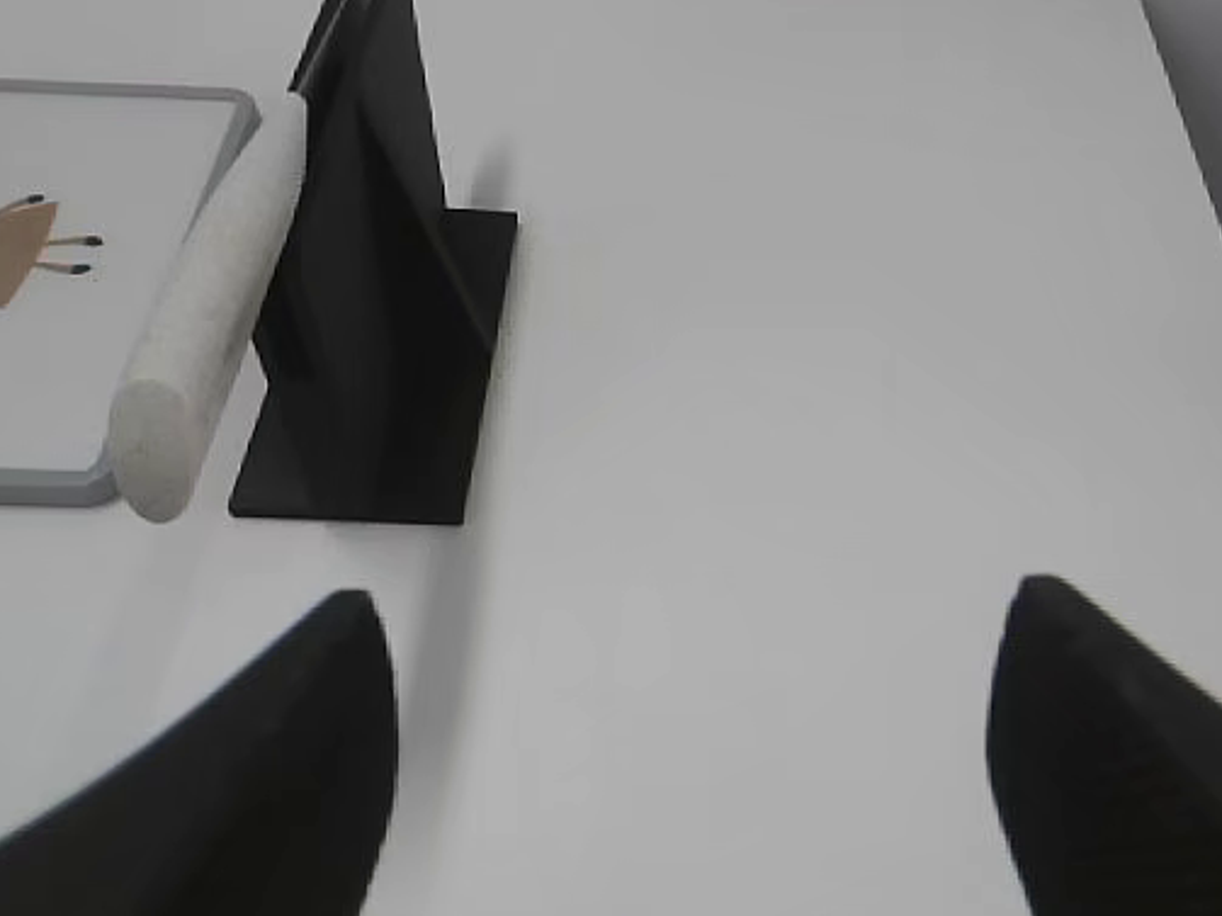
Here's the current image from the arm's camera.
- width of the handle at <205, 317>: 2 cm
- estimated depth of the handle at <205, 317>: 26 cm
